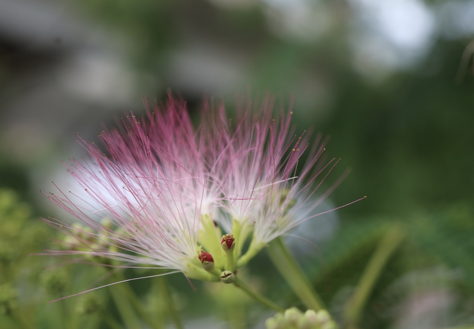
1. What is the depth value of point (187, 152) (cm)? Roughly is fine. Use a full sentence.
From where the picture was taken, point (187, 152) is about 11 cm away.
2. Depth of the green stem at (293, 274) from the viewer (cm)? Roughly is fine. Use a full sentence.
From where the picture was taken, the green stem at (293, 274) is about 11 cm away.
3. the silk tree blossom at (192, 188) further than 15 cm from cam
Nope
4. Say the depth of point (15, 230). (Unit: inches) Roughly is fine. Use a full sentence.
The estimated depth of point (15, 230) from the camera is 5 in.
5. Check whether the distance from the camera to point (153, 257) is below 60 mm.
Nope
